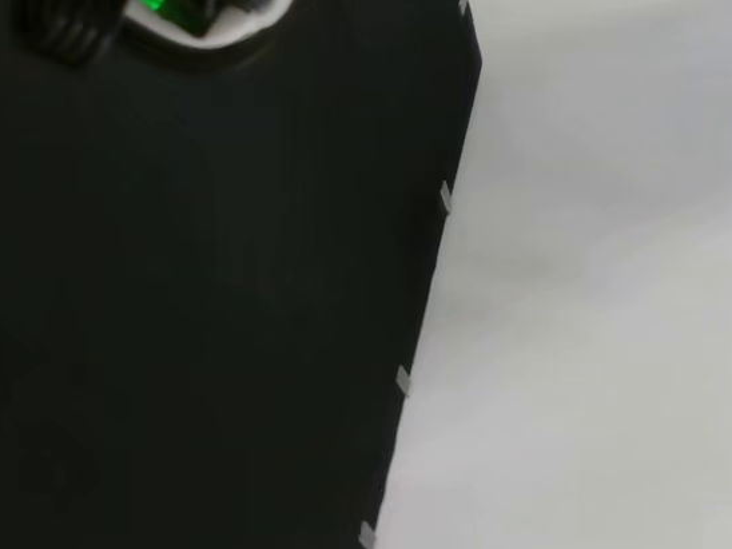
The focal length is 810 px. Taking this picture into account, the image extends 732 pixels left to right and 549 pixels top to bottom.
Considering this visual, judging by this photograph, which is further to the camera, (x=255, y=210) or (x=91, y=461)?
(x=255, y=210)

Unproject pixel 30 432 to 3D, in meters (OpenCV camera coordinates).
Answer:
(-0.159, 0.075, 0.391)

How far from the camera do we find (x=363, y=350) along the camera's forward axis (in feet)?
2.536

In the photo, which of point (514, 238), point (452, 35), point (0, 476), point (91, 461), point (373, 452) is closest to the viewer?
point (0, 476)

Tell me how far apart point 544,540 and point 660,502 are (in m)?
0.105

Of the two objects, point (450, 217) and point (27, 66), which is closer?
point (27, 66)

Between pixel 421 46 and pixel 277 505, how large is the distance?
0.531 m

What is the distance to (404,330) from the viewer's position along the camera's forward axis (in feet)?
2.884

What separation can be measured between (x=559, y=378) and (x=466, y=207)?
269 mm

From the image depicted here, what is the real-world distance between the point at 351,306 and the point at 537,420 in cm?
22.1

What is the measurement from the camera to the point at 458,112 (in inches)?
41.22

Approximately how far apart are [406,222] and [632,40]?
421 mm

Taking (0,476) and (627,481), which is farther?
(627,481)

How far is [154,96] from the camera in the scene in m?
0.469

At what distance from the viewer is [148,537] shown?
0.477m

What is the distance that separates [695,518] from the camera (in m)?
0.694

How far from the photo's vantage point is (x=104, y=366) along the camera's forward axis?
0.438m

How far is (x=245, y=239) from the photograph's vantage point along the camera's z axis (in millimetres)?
567

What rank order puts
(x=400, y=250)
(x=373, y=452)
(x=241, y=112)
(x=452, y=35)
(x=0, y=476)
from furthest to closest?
(x=452, y=35)
(x=400, y=250)
(x=373, y=452)
(x=241, y=112)
(x=0, y=476)

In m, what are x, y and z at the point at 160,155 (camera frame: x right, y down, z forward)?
(-0.120, -0.070, 0.476)

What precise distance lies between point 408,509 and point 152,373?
407 mm

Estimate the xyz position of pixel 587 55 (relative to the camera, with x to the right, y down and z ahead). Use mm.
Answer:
(288, -286, 1065)

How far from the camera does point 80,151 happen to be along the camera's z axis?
0.415 meters
